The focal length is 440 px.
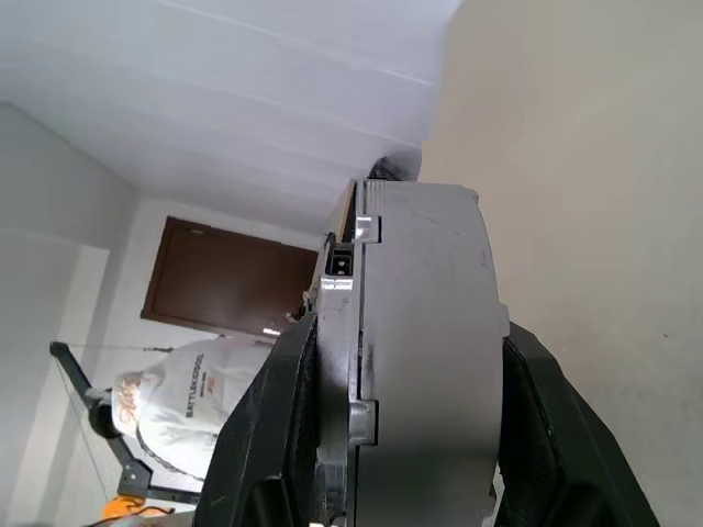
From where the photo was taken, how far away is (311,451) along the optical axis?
7.4 centimetres

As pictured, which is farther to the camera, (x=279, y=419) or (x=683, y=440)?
(x=683, y=440)

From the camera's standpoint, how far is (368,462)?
0.069 m

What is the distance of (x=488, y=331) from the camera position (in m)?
0.070

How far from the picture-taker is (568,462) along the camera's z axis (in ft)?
0.200

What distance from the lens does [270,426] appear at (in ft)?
0.207

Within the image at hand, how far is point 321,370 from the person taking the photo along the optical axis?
0.078 meters

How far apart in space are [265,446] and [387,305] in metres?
0.029

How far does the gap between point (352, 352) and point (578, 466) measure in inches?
1.44

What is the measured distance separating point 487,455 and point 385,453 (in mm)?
16

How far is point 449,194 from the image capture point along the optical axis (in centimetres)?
9.0

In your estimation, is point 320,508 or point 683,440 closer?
point 320,508

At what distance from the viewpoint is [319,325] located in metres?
0.080

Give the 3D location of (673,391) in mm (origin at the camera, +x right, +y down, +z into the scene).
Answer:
(147, 59, 192)

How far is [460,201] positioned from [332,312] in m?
0.035

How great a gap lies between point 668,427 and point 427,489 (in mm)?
182

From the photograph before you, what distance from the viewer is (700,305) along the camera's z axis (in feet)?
0.624

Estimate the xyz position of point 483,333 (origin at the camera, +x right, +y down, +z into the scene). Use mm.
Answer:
(22, 12, 70)

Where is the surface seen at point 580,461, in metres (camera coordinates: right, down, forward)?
(0.034, 0.029, 0.061)

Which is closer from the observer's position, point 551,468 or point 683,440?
point 551,468
